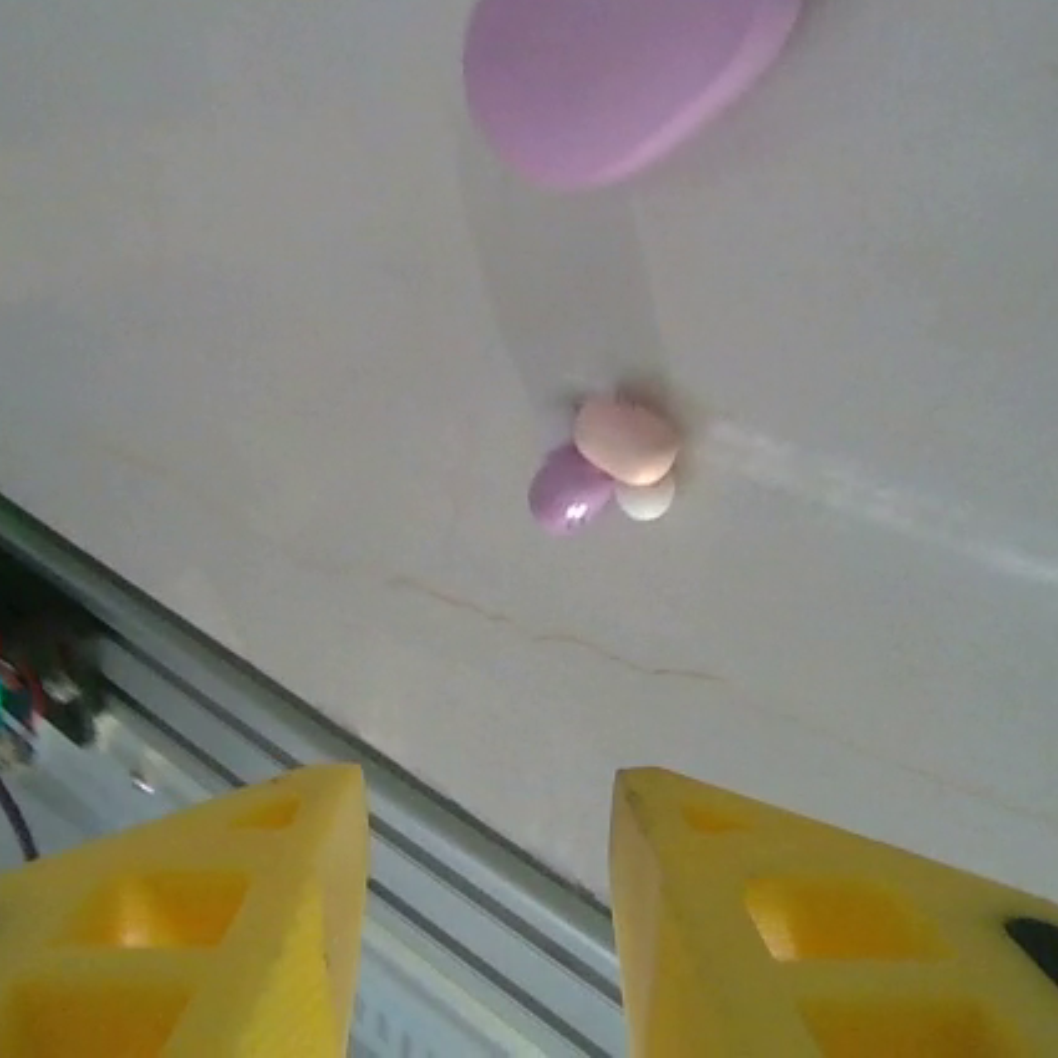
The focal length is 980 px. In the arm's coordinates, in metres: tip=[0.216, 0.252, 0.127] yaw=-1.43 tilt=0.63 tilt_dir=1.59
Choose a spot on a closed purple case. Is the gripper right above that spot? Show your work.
Closed purple case: pixel (631, 21)
Spot straight below the gripper: (853, 453)
Offset right in the image ≈ -0.036 m
Offset up in the image ≈ 0.072 m
Image right, in the arm's axes = (cos(yaw), sin(yaw)) = (cos(-1.43), sin(-1.43)) = (0.140, -0.990)
Image up, in the arm's axes = (-sin(yaw), cos(yaw)) = (0.990, 0.140)
Move = offset right × image right + offset up × image up = -0.036 × (0.140, -0.990) + 0.072 × (0.990, 0.140) = (0.066, 0.046) m
New position = tip + move = (0.216, 0.252) + (0.066, 0.046) = (0.282, 0.298) m
Length of the move = √(0.066² + 0.046²) = 0.080 m
Lined up (within 0.02 m)? 0.080 ≥ 0.02, so no
